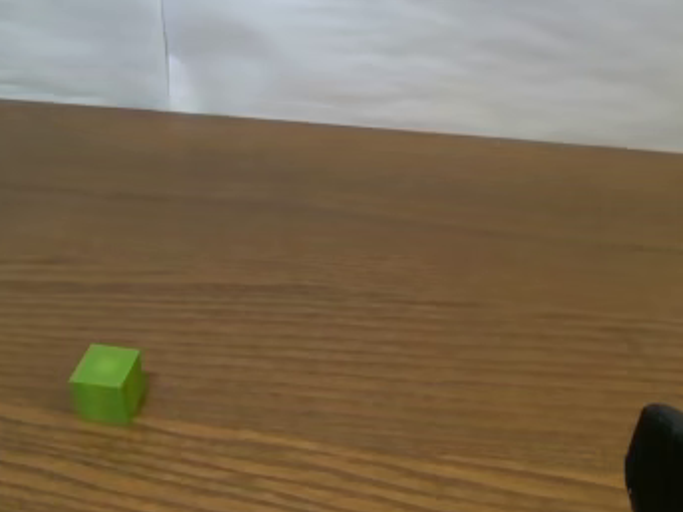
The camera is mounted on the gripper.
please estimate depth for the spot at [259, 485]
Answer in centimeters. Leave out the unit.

29.1

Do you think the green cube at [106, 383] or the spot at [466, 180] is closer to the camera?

green cube at [106, 383]

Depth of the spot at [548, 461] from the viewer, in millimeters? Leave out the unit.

313

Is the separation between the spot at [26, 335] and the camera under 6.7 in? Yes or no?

no

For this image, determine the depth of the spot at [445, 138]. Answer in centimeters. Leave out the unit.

61.9

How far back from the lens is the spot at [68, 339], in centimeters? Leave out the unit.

36.3

